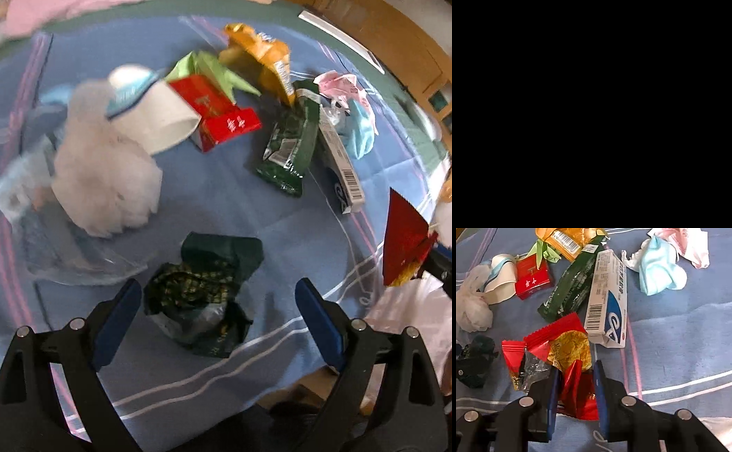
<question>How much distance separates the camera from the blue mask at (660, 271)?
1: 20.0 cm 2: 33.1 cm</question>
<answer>1</answer>
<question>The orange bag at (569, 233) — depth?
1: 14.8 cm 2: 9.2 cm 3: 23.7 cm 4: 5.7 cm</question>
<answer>3</answer>
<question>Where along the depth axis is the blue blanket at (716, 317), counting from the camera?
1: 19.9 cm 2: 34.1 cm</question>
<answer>1</answer>
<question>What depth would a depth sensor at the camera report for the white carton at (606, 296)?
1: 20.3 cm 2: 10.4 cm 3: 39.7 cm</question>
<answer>1</answer>
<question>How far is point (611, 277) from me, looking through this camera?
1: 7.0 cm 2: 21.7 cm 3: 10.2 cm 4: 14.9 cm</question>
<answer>2</answer>
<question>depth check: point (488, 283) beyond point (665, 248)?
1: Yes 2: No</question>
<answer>1</answer>
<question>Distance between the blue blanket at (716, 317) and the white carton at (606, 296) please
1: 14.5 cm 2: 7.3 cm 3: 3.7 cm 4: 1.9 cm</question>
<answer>1</answer>
